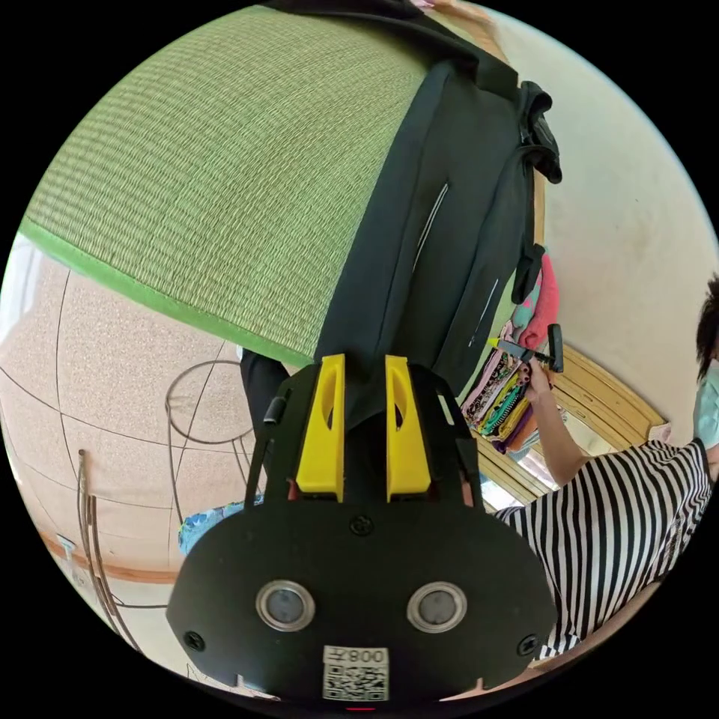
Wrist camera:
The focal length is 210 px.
Please compare point [267, 187] and point [292, 446] and say which is nearer to the camera.
Answer: Point [292, 446].
Depth check: which is nearer the camera, point [515, 446] or point [342, 510]?
Answer: Point [342, 510].
What is the distance between the camera and point [294, 476]?
Answer: About 6.3 cm.
Can you tell how far point [335, 440] is from the camera?
Answer: About 7.5 cm.
Could you check if point [415, 436] is closer to the camera than 17 cm? Yes or no?
Answer: Yes.
